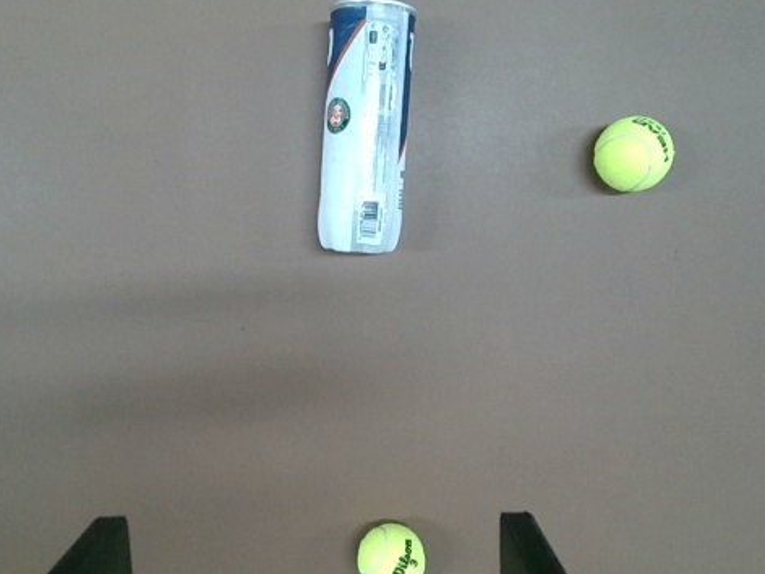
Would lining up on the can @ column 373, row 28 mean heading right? Yes
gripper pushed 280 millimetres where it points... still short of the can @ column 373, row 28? Yes
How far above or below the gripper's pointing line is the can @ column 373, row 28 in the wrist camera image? 234 millimetres up
